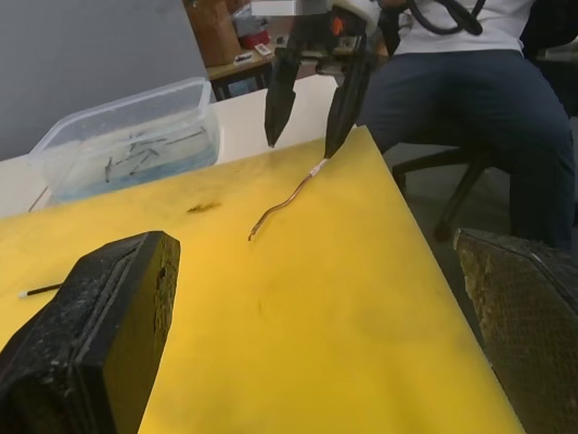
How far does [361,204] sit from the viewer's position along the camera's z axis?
0.32 meters

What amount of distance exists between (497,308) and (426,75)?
945 mm

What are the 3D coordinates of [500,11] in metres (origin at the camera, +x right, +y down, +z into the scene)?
(0.462, -0.448, 0.936)

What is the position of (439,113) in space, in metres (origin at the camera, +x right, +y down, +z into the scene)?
(0.333, -0.228, 0.952)

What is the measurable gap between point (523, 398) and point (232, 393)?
0.537ft

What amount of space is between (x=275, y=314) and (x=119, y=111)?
436 mm

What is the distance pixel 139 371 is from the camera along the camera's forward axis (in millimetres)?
70

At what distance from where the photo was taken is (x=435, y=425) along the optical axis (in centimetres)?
17.9

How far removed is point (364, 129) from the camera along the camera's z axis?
413 mm

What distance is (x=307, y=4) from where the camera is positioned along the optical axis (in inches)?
10.44

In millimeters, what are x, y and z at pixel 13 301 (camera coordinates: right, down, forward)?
(-218, 67, 333)

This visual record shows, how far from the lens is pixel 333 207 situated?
32.5 cm

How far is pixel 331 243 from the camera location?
29.0 cm

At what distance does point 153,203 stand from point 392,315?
26.5 centimetres

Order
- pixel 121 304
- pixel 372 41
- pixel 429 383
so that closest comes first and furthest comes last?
pixel 121 304 → pixel 429 383 → pixel 372 41

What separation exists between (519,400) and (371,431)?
0.396ft

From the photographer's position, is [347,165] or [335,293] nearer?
[335,293]

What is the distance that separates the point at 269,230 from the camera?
1.056 ft

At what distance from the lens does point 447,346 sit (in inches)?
8.17

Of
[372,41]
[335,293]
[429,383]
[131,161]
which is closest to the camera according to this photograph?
[429,383]

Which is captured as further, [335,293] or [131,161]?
[131,161]

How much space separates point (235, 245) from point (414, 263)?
0.13 metres

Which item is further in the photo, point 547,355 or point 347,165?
point 347,165
